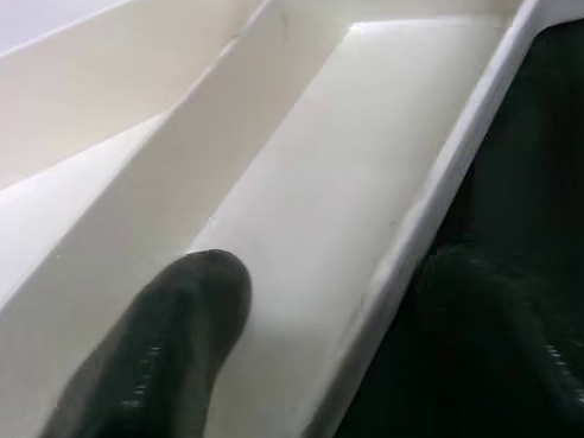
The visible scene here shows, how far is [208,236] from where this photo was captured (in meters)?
0.133

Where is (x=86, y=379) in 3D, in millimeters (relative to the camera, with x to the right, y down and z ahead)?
(-26, 20, 60)

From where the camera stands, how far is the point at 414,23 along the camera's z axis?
0.547 feet

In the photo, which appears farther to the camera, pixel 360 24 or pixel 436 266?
pixel 360 24

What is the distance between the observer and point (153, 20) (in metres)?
0.160

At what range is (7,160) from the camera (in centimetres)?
17.3

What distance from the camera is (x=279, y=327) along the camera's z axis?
0.349 ft

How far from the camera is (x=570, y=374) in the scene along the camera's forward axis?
6.0cm

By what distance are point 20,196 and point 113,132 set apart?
0.132 feet

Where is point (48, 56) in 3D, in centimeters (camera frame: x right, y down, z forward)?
(-7.9, -5.3, 15.9)

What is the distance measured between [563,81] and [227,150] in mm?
111

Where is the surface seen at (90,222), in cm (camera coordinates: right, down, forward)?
(-4.5, 0.1, 10.9)

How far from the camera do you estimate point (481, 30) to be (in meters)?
0.154

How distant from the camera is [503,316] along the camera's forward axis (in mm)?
70

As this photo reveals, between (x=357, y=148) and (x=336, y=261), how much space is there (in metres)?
0.040

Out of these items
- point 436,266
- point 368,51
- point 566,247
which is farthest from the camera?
point 368,51

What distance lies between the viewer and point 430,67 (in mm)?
156

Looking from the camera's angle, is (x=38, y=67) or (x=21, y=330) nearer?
(x=21, y=330)

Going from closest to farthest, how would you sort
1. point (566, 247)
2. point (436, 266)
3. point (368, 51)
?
point (436, 266) → point (566, 247) → point (368, 51)

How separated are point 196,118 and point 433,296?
0.277 ft

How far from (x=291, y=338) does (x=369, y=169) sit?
0.057 m

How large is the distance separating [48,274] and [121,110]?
0.087 metres
